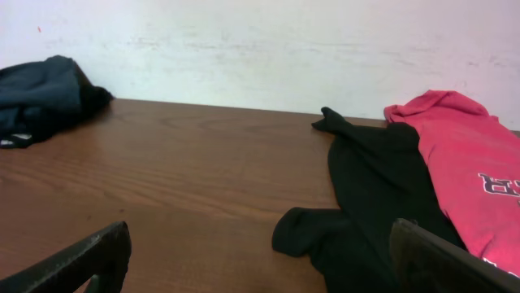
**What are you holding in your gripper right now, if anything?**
I'm not holding anything; the space between my fingers looks empty.

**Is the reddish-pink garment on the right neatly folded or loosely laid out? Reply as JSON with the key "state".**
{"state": "loosely laid out"}

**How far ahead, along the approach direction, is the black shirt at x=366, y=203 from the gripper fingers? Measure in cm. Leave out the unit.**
20.3

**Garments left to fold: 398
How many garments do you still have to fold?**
398 garments

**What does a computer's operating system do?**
It manages the computer's hardware and lets other programs run on it.

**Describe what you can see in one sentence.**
Several pieces of clothing, some dark and one reddish-pink with lettering, lie on a brown wooden surface in front of a pale wall.

